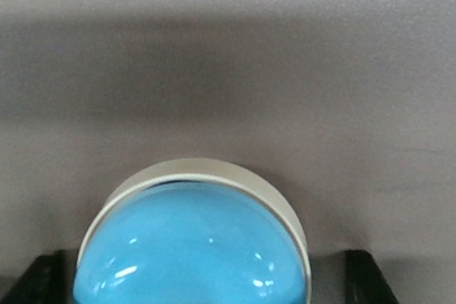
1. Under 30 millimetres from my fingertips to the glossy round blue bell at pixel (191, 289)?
No.
